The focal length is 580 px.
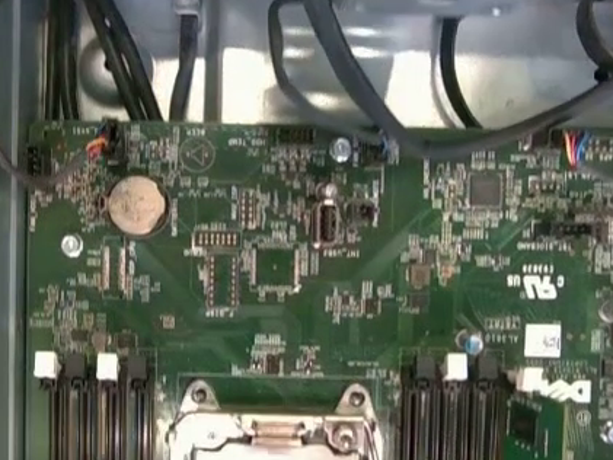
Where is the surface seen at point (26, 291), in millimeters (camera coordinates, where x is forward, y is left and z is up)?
(195, 99, -22)

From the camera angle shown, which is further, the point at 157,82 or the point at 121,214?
the point at 157,82

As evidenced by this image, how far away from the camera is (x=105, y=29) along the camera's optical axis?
0.687 feet

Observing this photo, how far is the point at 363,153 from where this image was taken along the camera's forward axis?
210mm

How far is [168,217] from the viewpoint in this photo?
20.1 cm

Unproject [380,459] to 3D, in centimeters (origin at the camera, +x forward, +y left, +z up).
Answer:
(20.2, -2.6, -8.1)

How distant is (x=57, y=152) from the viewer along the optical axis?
199 mm

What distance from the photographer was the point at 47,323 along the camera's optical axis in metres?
0.195

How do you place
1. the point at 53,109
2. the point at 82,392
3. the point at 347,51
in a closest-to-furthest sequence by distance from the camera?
the point at 347,51 < the point at 82,392 < the point at 53,109

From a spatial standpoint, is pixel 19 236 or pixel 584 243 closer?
pixel 19 236

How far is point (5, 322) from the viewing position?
0.600 ft

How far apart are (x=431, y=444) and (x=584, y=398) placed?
0.058 metres

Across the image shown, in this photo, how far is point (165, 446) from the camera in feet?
0.640

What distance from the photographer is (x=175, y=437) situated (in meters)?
0.194

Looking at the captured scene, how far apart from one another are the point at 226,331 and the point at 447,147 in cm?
9.8

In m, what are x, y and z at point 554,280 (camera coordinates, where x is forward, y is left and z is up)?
(0.215, -0.087, -0.018)

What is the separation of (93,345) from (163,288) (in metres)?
0.032

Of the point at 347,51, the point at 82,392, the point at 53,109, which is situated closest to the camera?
the point at 347,51

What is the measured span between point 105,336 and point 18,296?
3.4cm

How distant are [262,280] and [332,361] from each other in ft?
0.125

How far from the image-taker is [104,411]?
191 millimetres

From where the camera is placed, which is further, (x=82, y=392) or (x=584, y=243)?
(x=584, y=243)

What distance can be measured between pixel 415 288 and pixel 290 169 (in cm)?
6.1
